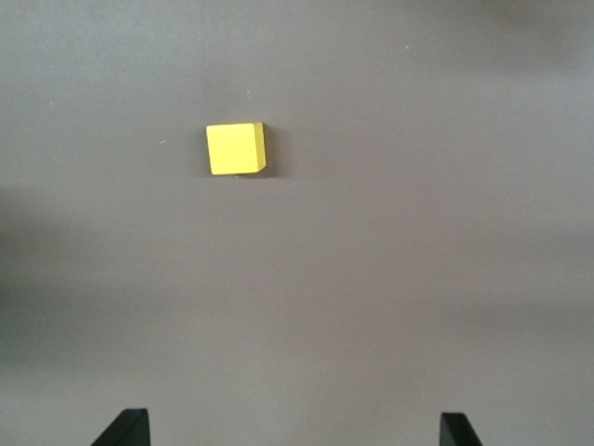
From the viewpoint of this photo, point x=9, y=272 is 63 centimetres away.
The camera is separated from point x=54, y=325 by 64 centimetres.
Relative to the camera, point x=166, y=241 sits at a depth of 60 centimetres.
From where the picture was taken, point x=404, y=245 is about 56 centimetres away.
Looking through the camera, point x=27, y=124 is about 58 centimetres away.
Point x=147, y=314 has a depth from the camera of 62 centimetres.
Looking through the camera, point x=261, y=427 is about 64 centimetres away.
